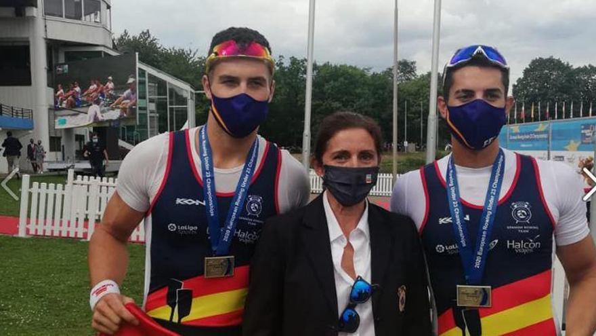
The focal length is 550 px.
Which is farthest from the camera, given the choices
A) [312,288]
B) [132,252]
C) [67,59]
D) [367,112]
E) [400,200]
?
[367,112]

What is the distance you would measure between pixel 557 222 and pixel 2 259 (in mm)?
9360

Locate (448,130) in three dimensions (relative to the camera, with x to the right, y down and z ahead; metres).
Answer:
(0.75, -0.19, 2.75)

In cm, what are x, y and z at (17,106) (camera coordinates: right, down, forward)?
(-1647, -358, 3244)

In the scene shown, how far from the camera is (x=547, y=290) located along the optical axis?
2619mm

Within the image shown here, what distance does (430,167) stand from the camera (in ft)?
9.20

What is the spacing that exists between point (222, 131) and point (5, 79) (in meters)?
34.6

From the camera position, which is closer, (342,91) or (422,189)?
(422,189)

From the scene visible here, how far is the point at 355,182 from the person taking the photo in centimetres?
252

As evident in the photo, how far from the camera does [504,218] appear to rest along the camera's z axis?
2555 millimetres

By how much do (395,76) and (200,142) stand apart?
1284cm

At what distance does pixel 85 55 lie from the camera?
36625mm

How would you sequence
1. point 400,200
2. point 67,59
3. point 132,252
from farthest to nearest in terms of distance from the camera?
point 67,59 > point 132,252 > point 400,200

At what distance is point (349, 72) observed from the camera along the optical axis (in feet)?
241

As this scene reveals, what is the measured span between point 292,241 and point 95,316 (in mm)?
957

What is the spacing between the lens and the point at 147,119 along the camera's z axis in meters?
36.1

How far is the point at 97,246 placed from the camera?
2822mm

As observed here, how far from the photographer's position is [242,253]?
2.70m

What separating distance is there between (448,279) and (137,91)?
110 feet

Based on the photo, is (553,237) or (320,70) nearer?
(553,237)

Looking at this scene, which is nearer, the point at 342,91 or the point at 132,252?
the point at 132,252

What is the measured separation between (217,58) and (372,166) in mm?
930

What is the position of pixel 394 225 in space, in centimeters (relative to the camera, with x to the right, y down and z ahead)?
(45, 26, 256)
